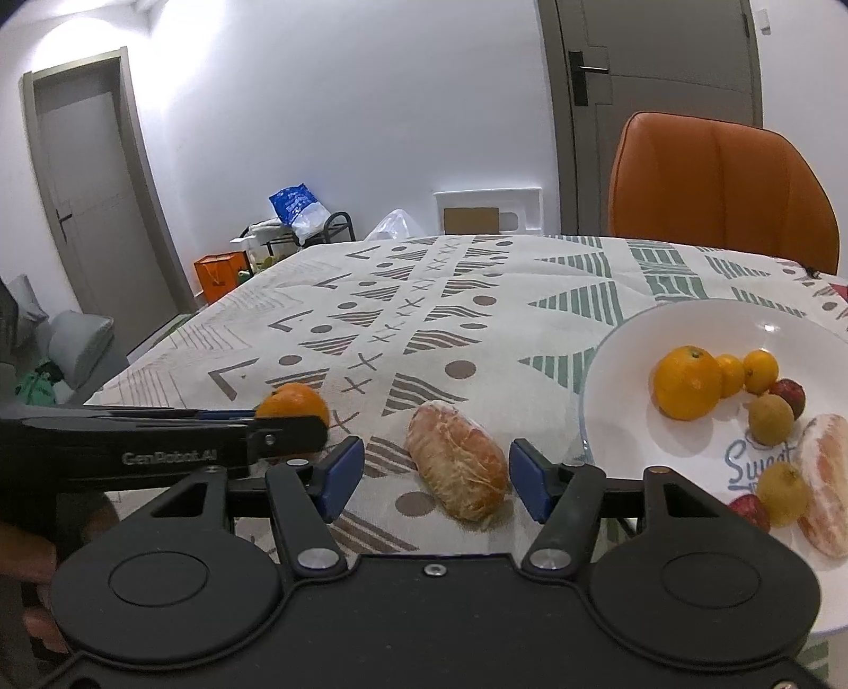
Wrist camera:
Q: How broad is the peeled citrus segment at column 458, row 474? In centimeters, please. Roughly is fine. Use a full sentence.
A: The peeled citrus segment at column 458, row 474 has a width of 4 cm.
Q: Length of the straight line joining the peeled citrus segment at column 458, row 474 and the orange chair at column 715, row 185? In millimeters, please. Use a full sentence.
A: The actual distance between the peeled citrus segment at column 458, row 474 and the orange chair at column 715, row 185 is close to 681 mm.
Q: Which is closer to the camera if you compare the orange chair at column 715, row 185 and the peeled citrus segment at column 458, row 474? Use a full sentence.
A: Depth-wise, of the orange chair at column 715, row 185 and the peeled citrus segment at column 458, row 474, the nearer is the peeled citrus segment.
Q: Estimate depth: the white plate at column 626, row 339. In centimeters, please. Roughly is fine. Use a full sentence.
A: The white plate at column 626, row 339 sits 19 cm from the camera.
